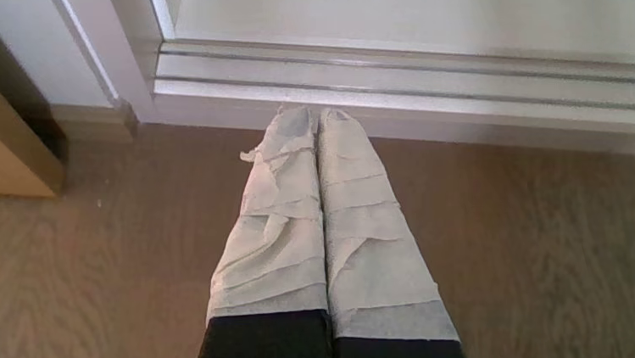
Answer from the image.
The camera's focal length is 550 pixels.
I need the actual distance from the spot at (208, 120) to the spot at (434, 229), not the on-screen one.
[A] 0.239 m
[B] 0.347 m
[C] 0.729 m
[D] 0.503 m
[B] 0.347 m
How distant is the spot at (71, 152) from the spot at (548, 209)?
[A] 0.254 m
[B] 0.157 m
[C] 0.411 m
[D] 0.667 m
[D] 0.667 m
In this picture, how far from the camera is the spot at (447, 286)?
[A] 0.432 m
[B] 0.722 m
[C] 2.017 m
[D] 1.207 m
[B] 0.722 m
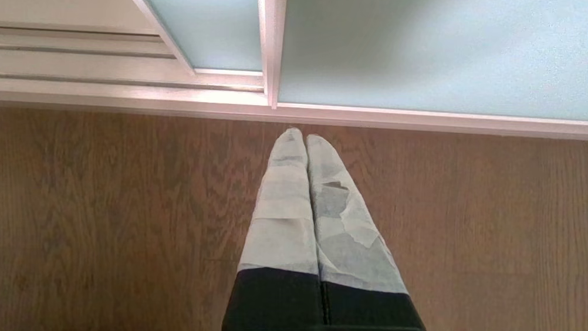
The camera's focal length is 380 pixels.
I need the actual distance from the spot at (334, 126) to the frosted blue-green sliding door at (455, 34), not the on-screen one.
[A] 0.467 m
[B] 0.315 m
[B] 0.315 m
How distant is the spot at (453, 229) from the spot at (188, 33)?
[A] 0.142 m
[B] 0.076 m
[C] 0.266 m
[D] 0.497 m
[D] 0.497 m
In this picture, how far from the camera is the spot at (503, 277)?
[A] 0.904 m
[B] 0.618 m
[B] 0.618 m
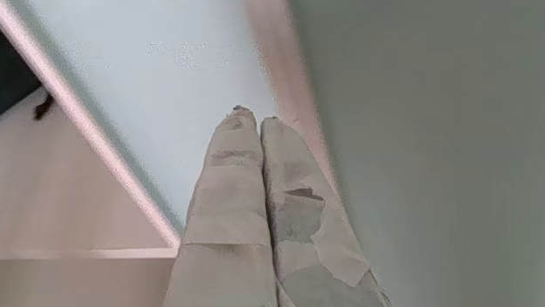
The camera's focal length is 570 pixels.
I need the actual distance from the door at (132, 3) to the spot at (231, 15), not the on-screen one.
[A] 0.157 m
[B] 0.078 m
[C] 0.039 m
[C] 0.039 m
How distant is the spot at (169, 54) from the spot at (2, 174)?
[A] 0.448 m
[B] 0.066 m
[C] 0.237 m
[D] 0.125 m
[A] 0.448 m
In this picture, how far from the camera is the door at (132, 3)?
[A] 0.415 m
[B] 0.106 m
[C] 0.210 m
[C] 0.210 m
